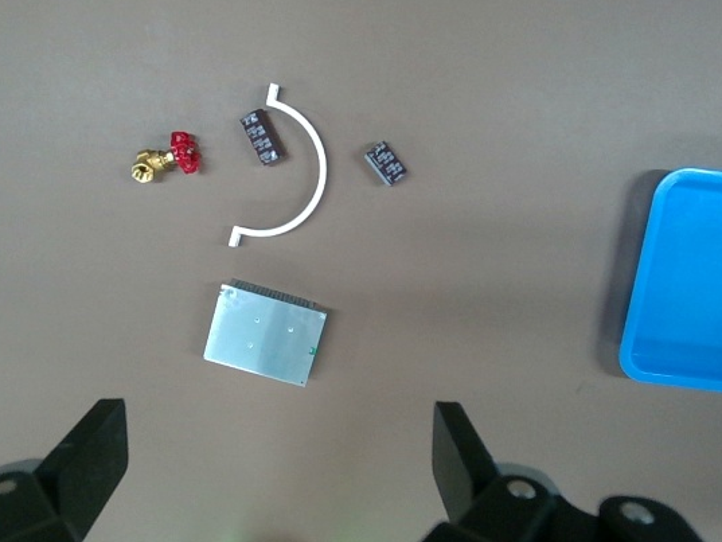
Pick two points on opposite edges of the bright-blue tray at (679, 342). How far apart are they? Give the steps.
True size ≈ 26.3 cm
Opposite edges: (678, 170), (678, 385)
Apparent size = 385 - 170 = 215 px
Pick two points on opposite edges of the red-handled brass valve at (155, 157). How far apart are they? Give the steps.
True size ≈ 7.4 cm
Opposite edges: (134, 162), (196, 149)
Apparent size = √((196 - 134)² + (162 - 149)²) = 63 px
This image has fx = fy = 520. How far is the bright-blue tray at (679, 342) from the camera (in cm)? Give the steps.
Depth = focal length · true size / apparent size = 520 · 26.3 / 215 = 63.6 cm
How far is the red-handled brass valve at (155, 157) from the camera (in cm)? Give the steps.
Depth = focal length · true size / apparent size = 520 · 7.4 / 63 = 61.1 cm
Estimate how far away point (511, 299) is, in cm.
65.2
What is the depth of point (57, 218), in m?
0.652
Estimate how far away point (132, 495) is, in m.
0.705
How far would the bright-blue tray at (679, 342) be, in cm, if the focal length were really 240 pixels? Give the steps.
Depth = focal length · true size / apparent size = 240 · 26.3 / 215 = 29.4 cm
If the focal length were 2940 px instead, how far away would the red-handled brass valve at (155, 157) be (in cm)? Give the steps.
Depth = focal length · true size / apparent size = 2940 · 7.4 / 63 = 345.3 cm
